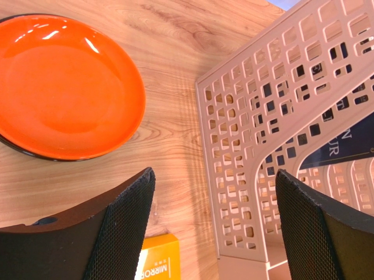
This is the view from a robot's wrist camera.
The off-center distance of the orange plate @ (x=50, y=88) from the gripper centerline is 0.164 m left.
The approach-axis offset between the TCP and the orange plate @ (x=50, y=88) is 0.119 m.
